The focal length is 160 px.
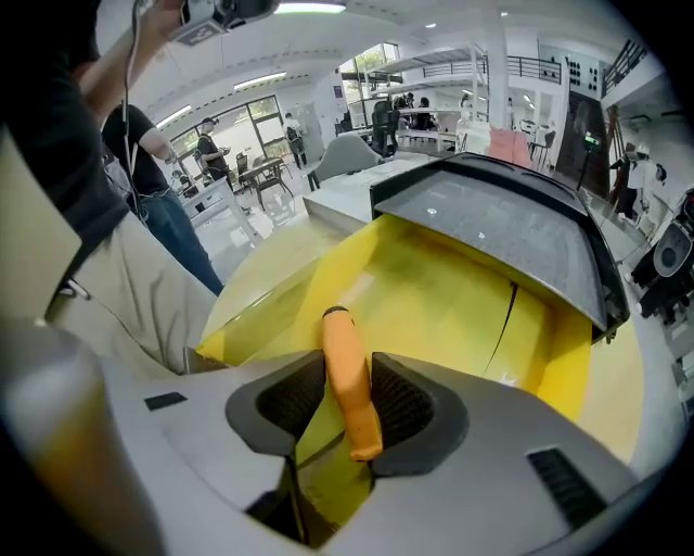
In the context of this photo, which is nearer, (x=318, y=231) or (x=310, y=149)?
(x=318, y=231)

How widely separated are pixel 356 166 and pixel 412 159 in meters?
2.086

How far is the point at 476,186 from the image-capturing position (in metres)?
0.147

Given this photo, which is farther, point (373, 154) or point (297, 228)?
point (373, 154)

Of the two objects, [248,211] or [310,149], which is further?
[310,149]

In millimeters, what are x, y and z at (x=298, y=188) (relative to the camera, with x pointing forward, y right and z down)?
(3255, -1064, -1844)

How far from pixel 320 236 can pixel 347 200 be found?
71 mm

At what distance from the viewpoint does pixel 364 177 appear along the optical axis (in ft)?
0.943

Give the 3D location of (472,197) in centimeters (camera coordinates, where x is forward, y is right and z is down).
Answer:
(13.4, 12.4, -7.7)

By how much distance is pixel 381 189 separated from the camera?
14.6cm

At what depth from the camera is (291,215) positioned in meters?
2.459

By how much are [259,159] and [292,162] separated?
2258mm

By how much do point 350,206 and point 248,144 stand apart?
6.899 m

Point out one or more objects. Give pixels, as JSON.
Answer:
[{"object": "orange handle", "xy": [345, 370]}]

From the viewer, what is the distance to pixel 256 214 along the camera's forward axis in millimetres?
2887

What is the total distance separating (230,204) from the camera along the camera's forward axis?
1336mm

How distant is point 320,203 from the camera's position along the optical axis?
0.249 m

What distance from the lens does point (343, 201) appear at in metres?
0.240
